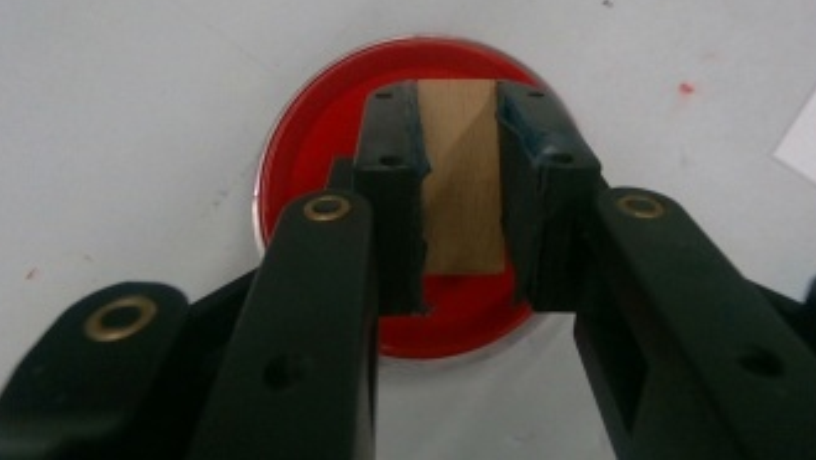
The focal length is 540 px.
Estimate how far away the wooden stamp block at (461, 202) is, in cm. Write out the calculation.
Actual size ≈ 3.7 cm
Endpoints: (455, 80), (466, 275)
Apparent size = √((466 − 455)² + (275 − 80)²) = 195 px
Distance = focal length × actual size / apparent size = 540 × 3.7 / 195 = 10.2 cm
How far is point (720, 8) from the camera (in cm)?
14.5
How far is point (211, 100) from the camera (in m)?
0.151
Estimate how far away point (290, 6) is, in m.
0.156
